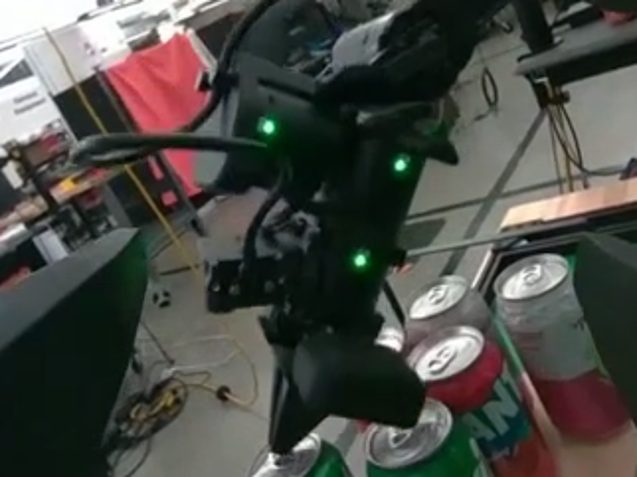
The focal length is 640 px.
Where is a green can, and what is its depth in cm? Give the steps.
Pixel: (424, 458)
Edge pixels: (364, 448), (475, 448)
Size in the image = 475 - 364 = 111 px
Real size ~ 6.2 cm
Distance = focal length * real size / size in the image = 640 * 6.2 / 111 = 35.7 cm
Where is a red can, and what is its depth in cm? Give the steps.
Pixel: (539, 307)
Edge pixels: (522, 262), (593, 438)
Size in the image = sqrt((593 - 522)**2 + (438 - 262)**2) = 190 px
Real size ~ 13.0 cm
Distance = focal length * real size / size in the image = 640 * 13.0 / 190 = 43.8 cm
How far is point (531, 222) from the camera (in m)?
0.877
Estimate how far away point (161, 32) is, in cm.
501.4
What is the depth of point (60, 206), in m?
3.491
